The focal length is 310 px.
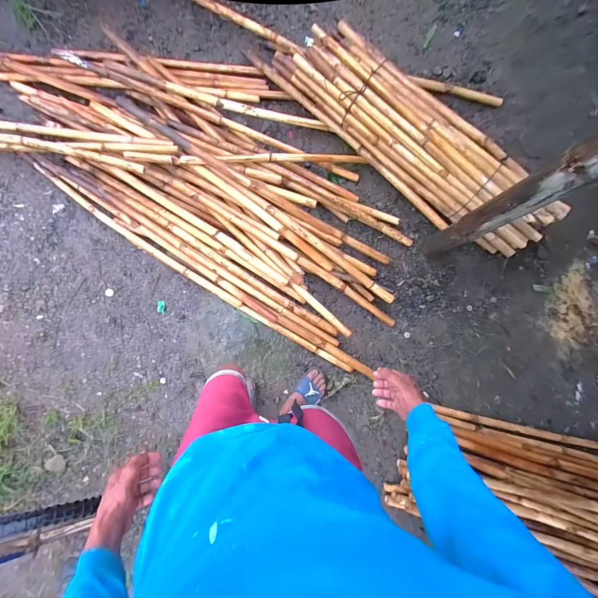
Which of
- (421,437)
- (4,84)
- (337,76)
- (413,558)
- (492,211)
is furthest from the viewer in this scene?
(4,84)

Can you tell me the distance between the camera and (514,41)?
1.550 meters

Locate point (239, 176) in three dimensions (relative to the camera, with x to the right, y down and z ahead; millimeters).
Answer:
(-224, -455, 1170)

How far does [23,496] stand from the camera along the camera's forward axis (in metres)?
1.182

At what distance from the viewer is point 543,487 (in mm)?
1177

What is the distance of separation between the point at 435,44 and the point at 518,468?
6.232 feet

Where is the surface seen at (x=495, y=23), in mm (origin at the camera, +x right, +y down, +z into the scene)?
(936, -1319, 1506)

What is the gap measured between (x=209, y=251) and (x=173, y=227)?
17.6cm

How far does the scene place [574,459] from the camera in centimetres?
125.2

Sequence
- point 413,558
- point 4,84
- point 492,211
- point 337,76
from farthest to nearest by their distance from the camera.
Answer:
point 4,84 → point 337,76 → point 492,211 → point 413,558

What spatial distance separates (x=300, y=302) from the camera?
1.260 meters

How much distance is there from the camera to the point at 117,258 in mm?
1285

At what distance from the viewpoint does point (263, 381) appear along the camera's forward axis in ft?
4.300

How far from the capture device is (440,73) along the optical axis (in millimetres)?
1461

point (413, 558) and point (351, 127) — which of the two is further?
point (351, 127)

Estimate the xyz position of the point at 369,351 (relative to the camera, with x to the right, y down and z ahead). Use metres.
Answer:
(0.306, 0.226, 1.351)

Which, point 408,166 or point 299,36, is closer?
point 408,166

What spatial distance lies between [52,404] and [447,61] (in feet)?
7.443

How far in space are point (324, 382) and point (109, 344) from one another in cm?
88.7

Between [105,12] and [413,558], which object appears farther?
[105,12]

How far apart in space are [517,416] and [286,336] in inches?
41.65

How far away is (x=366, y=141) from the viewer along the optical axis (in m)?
1.241

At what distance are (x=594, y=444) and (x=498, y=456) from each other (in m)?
0.465
